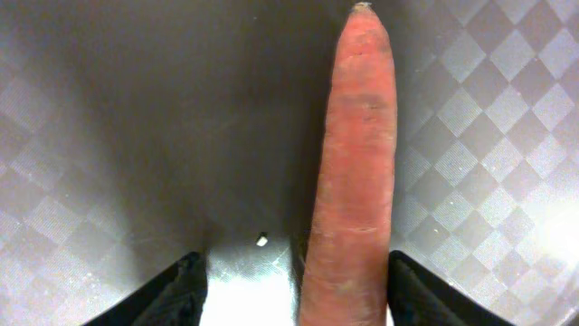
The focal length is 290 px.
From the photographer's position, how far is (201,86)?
0.292 feet

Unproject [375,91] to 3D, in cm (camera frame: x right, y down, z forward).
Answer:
(2.3, -2.0, 8.0)

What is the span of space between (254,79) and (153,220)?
0.185 ft

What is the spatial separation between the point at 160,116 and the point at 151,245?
0.04m

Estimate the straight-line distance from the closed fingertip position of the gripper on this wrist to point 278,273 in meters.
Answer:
0.01

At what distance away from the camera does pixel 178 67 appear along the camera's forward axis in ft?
0.29

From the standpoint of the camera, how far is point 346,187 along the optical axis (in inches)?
3.15

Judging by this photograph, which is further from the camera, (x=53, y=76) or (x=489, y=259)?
(x=489, y=259)

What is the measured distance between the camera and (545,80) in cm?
10.0

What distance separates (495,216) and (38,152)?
15.6cm

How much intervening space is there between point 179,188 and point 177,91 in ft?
0.10

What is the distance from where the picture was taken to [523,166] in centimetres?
10.6

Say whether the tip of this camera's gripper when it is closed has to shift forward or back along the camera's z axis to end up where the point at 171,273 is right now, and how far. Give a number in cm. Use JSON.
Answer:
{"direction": "back", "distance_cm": 1.8}

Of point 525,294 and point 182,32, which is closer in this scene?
point 182,32

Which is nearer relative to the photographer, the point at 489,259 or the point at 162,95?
the point at 162,95

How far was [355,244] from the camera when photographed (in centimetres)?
8.0

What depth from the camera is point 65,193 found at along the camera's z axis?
0.299 feet

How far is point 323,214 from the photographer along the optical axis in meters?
0.08

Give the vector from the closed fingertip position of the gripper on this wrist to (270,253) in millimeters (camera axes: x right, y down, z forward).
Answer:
(-6, -3, 7)

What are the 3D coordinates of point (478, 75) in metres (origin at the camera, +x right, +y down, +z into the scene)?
(0.062, -0.030, 0.098)

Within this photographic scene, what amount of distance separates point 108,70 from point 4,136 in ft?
0.12

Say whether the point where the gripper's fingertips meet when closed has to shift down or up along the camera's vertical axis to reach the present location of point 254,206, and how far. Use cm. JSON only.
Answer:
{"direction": "up", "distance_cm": 1.9}

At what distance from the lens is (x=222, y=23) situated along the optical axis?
86 mm

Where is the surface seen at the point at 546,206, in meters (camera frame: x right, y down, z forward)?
(0.097, 0.016, 0.110)
